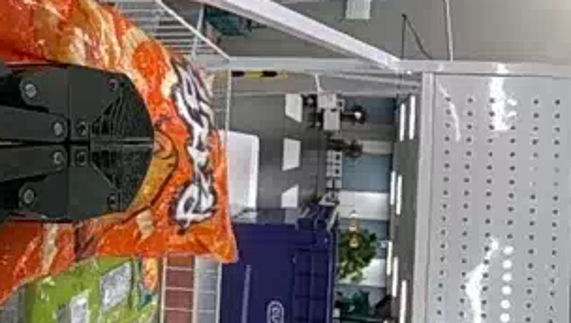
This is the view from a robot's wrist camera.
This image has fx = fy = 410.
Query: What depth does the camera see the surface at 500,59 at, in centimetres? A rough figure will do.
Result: 199
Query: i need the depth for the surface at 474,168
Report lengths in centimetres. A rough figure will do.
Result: 48
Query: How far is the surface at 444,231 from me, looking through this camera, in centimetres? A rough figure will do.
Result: 49
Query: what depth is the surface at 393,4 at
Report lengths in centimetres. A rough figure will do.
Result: 206
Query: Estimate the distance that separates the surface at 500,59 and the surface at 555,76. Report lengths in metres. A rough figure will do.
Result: 1.76
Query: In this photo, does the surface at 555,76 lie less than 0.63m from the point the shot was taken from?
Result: yes
